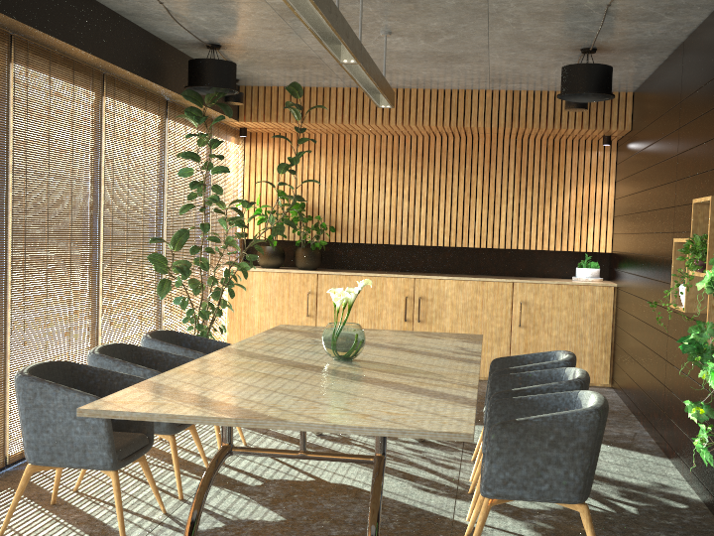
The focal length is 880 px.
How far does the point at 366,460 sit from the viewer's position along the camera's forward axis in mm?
4606

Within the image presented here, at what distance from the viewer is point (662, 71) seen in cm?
826

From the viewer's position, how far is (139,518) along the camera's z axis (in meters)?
5.35

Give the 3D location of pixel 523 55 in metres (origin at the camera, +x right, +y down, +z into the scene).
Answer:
(1.56, -1.99, 8.24)

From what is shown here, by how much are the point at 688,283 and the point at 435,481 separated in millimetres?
2269

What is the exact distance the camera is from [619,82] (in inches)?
373

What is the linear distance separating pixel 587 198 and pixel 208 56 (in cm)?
515

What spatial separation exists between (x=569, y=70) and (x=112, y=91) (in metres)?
4.03

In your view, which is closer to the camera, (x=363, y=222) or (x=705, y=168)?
(x=705, y=168)

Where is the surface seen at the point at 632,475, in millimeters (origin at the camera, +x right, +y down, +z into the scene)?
(2105, 1589, 6640)

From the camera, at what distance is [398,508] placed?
5.68m

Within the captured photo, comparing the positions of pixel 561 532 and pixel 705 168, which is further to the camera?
pixel 705 168

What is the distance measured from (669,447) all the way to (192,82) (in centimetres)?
532

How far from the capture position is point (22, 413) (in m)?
4.95

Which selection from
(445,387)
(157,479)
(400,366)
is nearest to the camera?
(445,387)

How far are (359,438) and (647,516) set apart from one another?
8.89 ft

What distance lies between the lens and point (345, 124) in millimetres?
10564

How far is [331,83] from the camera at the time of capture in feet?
33.8

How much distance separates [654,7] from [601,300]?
4.91m

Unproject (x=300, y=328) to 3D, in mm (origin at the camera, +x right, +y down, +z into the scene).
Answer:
(-489, 526, 7705)

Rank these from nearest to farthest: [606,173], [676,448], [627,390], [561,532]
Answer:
[561,532], [676,448], [627,390], [606,173]

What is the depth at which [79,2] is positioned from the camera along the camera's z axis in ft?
21.8

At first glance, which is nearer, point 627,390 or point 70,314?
point 70,314
